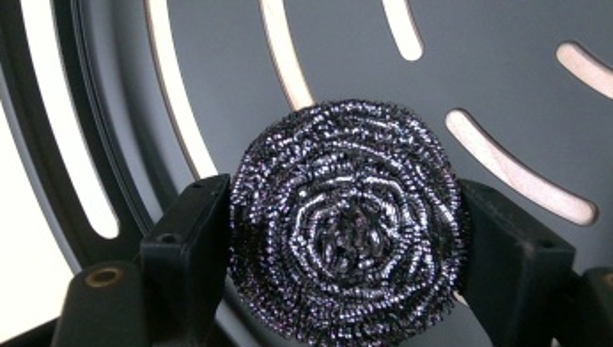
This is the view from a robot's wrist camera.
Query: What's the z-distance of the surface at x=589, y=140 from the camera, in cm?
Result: Estimated at 12.6 centimeters.
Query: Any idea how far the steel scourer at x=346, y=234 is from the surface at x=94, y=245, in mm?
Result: Best guess: 64 millimeters.
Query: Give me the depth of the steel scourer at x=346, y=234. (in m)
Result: It's 0.069 meters away.
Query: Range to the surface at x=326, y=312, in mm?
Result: I'd estimate 70 millimeters.
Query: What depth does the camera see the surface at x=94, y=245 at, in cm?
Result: I'd estimate 9.3 centimeters.
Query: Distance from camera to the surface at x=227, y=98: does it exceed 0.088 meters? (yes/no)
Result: yes
